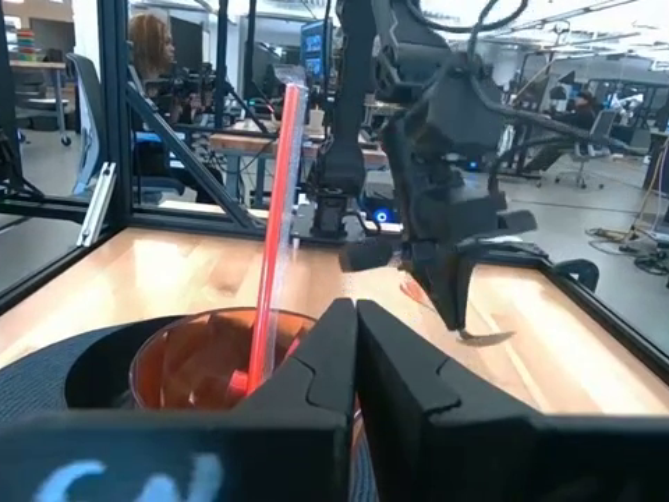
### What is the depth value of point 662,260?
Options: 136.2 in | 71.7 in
136.2 in

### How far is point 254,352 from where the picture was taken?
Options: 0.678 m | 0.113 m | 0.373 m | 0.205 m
0.205 m

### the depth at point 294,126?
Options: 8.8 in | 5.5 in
8.8 in

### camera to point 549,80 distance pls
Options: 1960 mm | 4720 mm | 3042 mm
4720 mm

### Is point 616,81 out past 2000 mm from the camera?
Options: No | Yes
Yes

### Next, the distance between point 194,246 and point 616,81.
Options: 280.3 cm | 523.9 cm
523.9 cm

